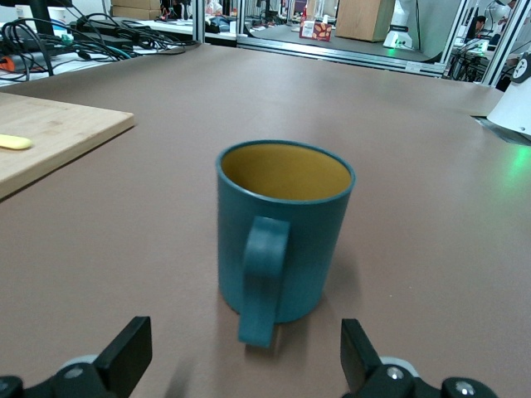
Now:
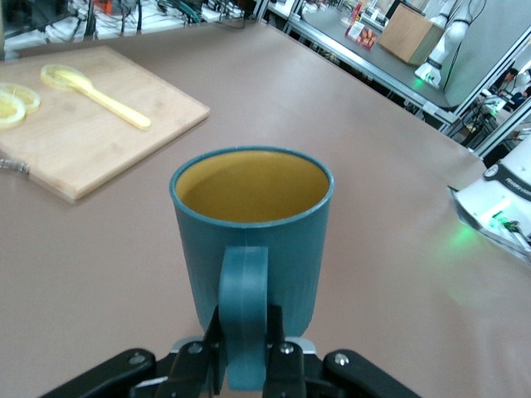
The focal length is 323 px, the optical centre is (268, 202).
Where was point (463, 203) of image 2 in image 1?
[501, 123]
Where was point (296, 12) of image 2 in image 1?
[242, 33]
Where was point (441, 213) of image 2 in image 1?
[481, 142]
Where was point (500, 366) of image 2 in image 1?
out of view
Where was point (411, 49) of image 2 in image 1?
[371, 27]
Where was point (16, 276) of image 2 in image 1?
out of view
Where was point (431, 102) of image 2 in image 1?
[411, 61]
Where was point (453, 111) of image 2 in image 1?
[439, 61]
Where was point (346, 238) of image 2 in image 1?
[363, 201]
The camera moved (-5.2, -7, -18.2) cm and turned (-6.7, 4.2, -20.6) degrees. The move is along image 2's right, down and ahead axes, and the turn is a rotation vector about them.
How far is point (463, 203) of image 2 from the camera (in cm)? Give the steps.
Match in image 1: (501, 123)
Lens distortion: small
Without the rotation = (501, 123) rotated by (6.7, -4.2, 20.6) degrees = (490, 169)
Parallax in y = 169 - 203 = -34 px
Pixels from centre = 169 - 202 = -33 px
Depth = (focal length * move down - pixels from centre * move ahead) / parallax = (323 * (-7) - (-33) * (-18.2)) / (-34) = (-2261 - 600.6) / (-34) = -2861.6 / (-34) = 84.2 cm
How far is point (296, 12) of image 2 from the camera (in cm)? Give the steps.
Match in image 1: (242, 33)
Lens distortion: small
Without the rotation = (242, 33) rotated by (6.7, -4.2, 20.6) degrees = (289, -21)
Parallax in y = -21 - 12 = -33 px
Pixels from centre = -21 - 202 = -223 px
Depth = (focal length * move down - pixels from centre * move ahead) / parallax = (323 * (-7) - (-223) * (-18.2)) / (-33) = (-2261 - 4058.6) / (-33) = -6319.6 / (-33) = 191.5 cm
